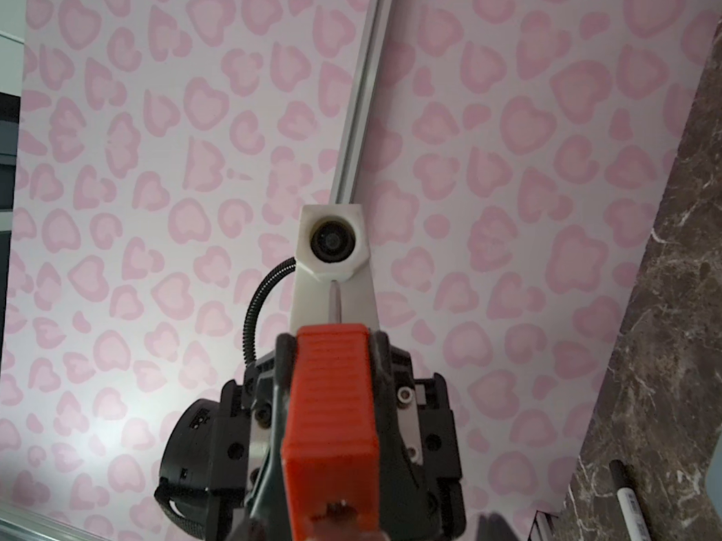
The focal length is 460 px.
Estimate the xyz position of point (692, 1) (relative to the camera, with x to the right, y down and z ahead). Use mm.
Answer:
(409, -312, 571)

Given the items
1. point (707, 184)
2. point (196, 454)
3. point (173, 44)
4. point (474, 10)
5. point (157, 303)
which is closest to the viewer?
point (196, 454)

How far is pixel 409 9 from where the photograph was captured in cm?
63.2

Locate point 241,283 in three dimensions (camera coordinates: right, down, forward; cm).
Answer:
(-18.6, 2.0, 72.7)

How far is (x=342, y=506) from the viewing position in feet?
0.318

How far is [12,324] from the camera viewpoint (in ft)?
2.655

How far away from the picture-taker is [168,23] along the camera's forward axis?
0.694m

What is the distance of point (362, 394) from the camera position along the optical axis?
10.5 centimetres

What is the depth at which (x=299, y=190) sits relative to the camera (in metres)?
0.691

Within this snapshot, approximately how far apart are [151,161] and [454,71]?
1.554 feet

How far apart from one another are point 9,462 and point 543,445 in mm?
923

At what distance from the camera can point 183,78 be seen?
0.702 metres

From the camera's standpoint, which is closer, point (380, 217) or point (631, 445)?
point (631, 445)

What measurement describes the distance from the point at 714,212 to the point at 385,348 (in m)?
0.453

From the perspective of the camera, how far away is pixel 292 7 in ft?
2.157

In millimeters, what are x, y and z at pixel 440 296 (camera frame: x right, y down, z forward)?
(117, 37, 678)

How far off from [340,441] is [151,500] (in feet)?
2.827

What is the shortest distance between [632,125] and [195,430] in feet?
2.039

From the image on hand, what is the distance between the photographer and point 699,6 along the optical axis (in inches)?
22.49

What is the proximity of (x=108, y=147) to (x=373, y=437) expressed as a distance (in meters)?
0.789

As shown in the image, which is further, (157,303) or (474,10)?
(157,303)

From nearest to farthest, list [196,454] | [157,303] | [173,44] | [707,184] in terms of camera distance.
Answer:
[196,454] < [707,184] < [173,44] < [157,303]
